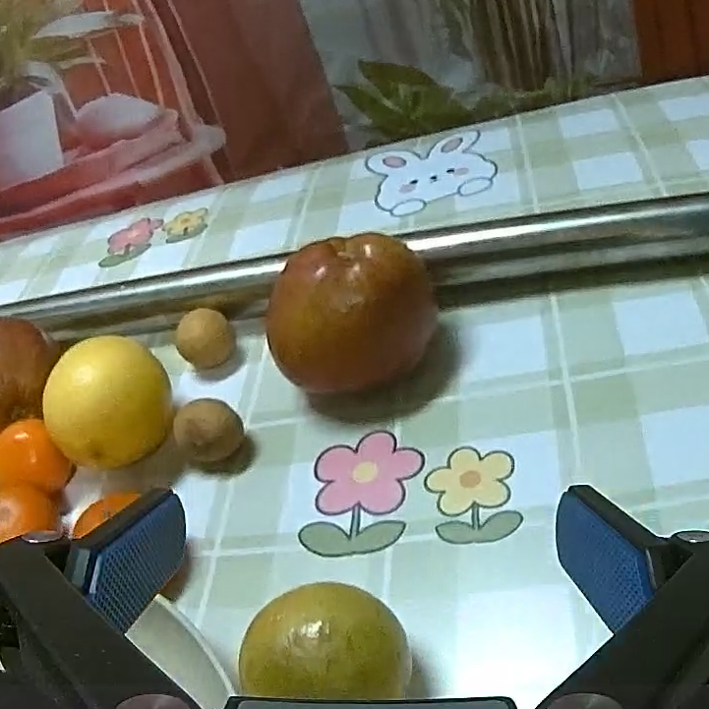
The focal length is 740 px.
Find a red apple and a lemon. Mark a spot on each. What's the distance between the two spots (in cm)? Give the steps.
Red apple: pixel (352, 306), depth ≈ 27.3 cm
Lemon: pixel (106, 394), depth ≈ 28.4 cm
Gap across the image ≈ 10.7 cm
Depth gap = 28.4 − 27.3 = 1.1 cm
Straight-line distance = √(gap across the image² + depth gap²) = √(10.7² + 1.1²) = 10.8 cm
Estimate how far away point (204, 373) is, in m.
0.346
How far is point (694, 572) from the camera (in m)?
0.084
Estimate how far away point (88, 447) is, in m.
0.286
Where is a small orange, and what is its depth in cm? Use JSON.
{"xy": [24, 456], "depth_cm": 29.3}
